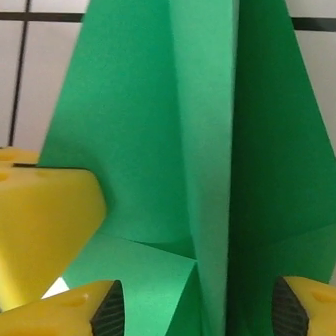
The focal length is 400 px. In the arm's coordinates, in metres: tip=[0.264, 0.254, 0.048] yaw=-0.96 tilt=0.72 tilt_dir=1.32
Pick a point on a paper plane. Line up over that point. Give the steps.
Paper plane: pixel (200, 109)
Where the gripper would land: (241, 275)
Offset right in the picture ≈ 0.000 m
Offset up in the picture ≈ 0.046 m
Picture right, in the arm's axes = (cos(yaw), sin(yaw)) = (cos(-0.96), sin(-0.96)) = (0.574, -0.819)
Picture up, in the arm's axes = (-sin(yaw), cos(yaw)) = (0.819, 0.574)
Move = offset right * picture right + offset up * picture up = 0.000 * (0.574, -0.819) + 0.046 * (0.819, 0.574) = (0.038, 0.026) m
Target = tip + move = (0.264, 0.254) + (0.038, 0.026) = (0.302, 0.280) m
Distance to move = sqrt(0.038^2 + 0.026^2) = 0.046 m
Lined up already (within 0.02 m)? 0.046 >= 0.02, so no
